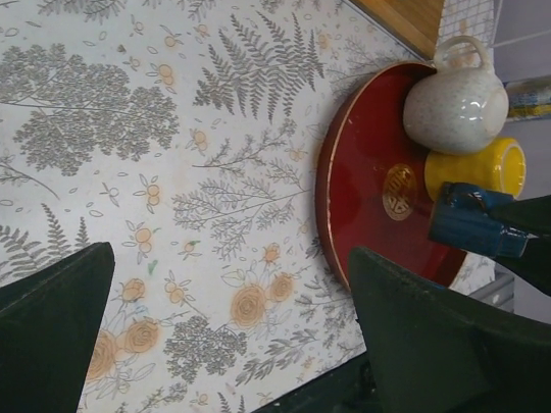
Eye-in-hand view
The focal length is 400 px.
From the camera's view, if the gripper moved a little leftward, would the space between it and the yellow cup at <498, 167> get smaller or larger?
larger
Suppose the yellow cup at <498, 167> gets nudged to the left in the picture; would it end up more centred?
yes
